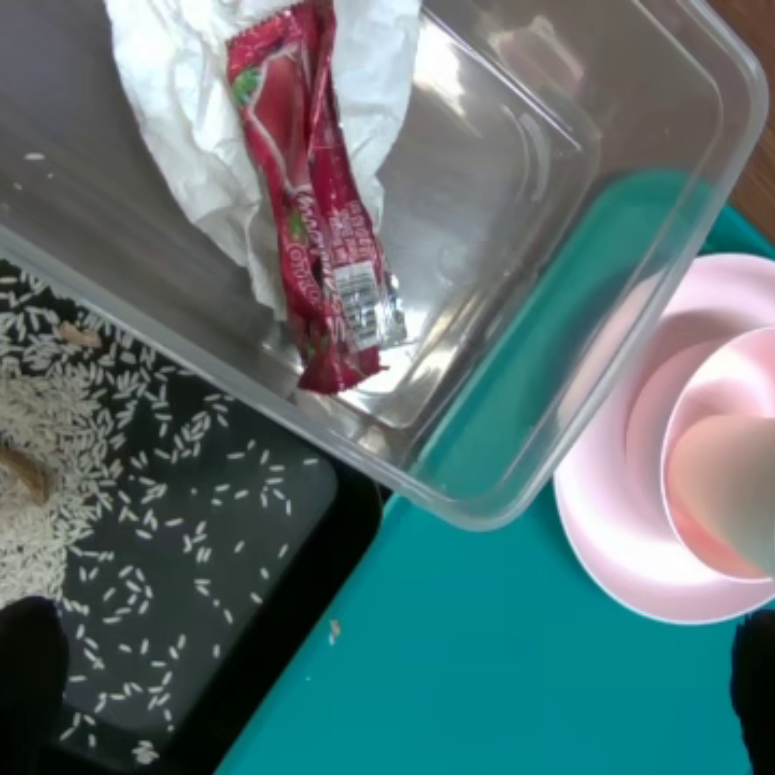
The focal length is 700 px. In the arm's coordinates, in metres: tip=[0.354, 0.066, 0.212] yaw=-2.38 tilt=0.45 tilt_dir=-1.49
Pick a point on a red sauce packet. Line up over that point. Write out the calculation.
Red sauce packet: at (341, 302)
Going straight down, the gripper lands at: (256, 410)
Offset right in the picture ~ 0.029 m
Offset up in the picture ~ 0.047 m
Picture right, in the arm's axes = (cos(yaw), sin(yaw)) = (cos(-2.38), sin(-2.38)) = (-0.724, -0.690)
Picture up, in the arm's axes = (-sin(yaw), cos(yaw)) = (0.690, -0.724)
Move = offset right * picture right + offset up * picture up = 0.029 * (-0.724, -0.690) + 0.047 * (0.690, -0.724) = (0.011, -0.054) m
New position = tip + move = (0.354, 0.066) + (0.011, -0.054) = (0.365, 0.012) m
Length of the move = sqrt(0.011**2 + (-0.054)**2) = 0.055 m
Already lined up (within 0.02 m)? 0.055 >= 0.02, so no
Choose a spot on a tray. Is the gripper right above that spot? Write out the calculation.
Tray: at (489, 670)
Going straight down, the gripper lands at: (256, 410)
Offset right in the picture ~ 0.113 m
Offset up in the picture ~ -0.134 m
Picture right, in the arm's axes = (cos(yaw), sin(yaw)) = (cos(-2.38), sin(-2.38)) = (-0.724, -0.690)
Picture up, in the arm's axes = (-sin(yaw), cos(yaw)) = (0.690, -0.724)
Move = offset right * picture right + offset up * picture up = 0.113 * (-0.724, -0.690) + (-0.134) * (0.690, -0.724) = (-0.174, 0.019) m
New position = tip + move = (0.354, 0.066) + (-0.174, 0.019) = (0.180, 0.085) m
Length of the move = sqrt((-0.174)**2 + 0.019**2) = 0.175 m
Lined up (within 0.02 m)? 0.175 >= 0.02, so no
